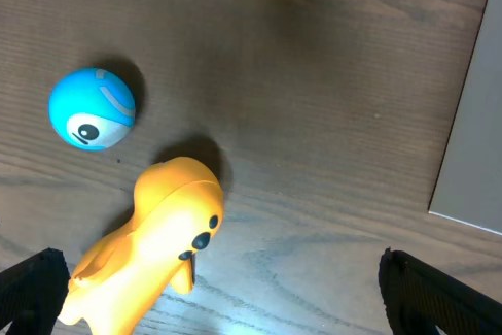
Q1. If this photo were mirrored side-to-side, on which side of centre would the blue ball toy at pixel (92, 101) be: right or left?
A1. right

Q2. Which half of a mirrored copy of this photo contains the yellow duck-like toy at pixel (138, 261), right or left?
A2. right

Q3. Which half of the photo could you skip when looking for the yellow duck-like toy at pixel (138, 261), left or right?
A3. right

Q4. If the blue ball toy at pixel (92, 101) were removed, would the number of items to the left of the gripper, from the camera's view, go down?
A4. yes

